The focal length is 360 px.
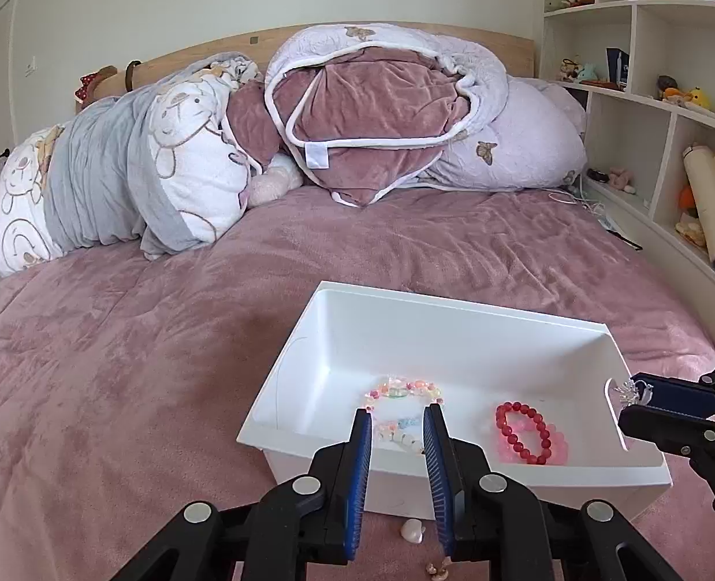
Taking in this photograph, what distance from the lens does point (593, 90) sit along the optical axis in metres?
0.754

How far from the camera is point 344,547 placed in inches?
2.40

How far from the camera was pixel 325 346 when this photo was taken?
1.155 feet

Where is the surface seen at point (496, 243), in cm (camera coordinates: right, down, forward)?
(26.1, -9.3, 63.1)

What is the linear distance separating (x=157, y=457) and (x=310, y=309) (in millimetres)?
187

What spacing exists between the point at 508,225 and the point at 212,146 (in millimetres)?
602

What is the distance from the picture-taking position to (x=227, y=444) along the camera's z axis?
26.3 centimetres

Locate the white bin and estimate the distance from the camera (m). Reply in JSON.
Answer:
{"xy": [278, 369], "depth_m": 0.241}

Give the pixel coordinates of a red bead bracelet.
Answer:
(524, 432)

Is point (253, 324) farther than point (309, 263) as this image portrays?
No

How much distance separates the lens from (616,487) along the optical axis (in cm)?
14.8

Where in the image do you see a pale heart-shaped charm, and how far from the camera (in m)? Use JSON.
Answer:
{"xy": [413, 531], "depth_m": 0.222}

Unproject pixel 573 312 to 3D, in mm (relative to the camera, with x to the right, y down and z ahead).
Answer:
(319, 26, 456)

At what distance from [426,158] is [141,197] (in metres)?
0.630

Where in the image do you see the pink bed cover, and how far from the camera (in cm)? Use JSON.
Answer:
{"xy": [99, 393], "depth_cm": 32.1}

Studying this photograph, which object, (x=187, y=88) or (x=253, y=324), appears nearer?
(x=253, y=324)

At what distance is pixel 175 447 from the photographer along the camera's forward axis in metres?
0.247

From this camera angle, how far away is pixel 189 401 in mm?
295

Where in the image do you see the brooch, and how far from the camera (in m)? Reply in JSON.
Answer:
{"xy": [628, 393], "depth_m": 0.134}

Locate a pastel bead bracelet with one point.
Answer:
[402,390]

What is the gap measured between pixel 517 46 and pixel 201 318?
1372mm

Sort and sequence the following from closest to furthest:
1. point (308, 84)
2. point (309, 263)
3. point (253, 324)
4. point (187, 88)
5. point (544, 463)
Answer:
point (544, 463) < point (253, 324) < point (309, 263) < point (187, 88) < point (308, 84)

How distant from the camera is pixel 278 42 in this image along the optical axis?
1029 mm
